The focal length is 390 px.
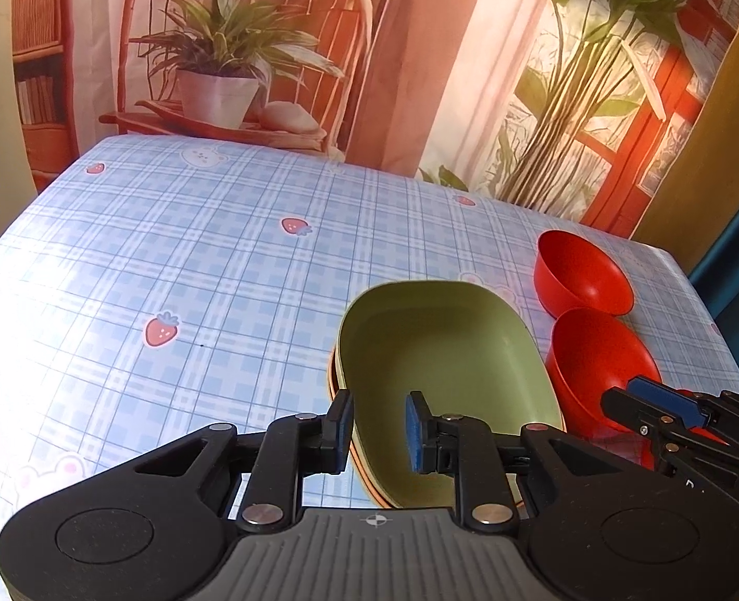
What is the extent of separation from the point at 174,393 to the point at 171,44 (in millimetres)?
487

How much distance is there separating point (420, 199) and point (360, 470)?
307 millimetres

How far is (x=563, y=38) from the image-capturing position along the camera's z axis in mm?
360

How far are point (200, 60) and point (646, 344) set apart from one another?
0.655 metres

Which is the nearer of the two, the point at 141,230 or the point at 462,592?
the point at 462,592

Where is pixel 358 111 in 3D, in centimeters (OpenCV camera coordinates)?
(-1.6, -25.4, 48.7)

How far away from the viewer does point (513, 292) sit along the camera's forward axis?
339mm

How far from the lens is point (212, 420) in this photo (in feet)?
0.667

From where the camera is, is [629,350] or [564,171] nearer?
[629,350]

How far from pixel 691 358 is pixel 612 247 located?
0.628 feet

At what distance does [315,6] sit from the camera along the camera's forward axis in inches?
14.76

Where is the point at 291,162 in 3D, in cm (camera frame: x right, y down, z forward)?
(-8.8, -15.5, 41.8)

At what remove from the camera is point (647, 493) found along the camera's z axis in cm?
5.4

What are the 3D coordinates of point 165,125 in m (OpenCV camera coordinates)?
(-0.319, -0.273, 0.508)

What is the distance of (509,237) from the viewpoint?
0.403 metres

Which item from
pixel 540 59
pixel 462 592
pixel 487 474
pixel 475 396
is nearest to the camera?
pixel 462 592

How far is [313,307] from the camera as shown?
0.910 feet

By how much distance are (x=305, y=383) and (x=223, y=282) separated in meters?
0.102

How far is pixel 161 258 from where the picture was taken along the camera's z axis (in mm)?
275

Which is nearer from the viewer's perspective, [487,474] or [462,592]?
[462,592]

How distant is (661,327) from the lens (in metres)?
0.367

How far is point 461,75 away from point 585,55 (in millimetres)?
170

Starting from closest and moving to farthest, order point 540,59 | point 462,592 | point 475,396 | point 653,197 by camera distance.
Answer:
point 462,592 < point 475,396 < point 540,59 < point 653,197
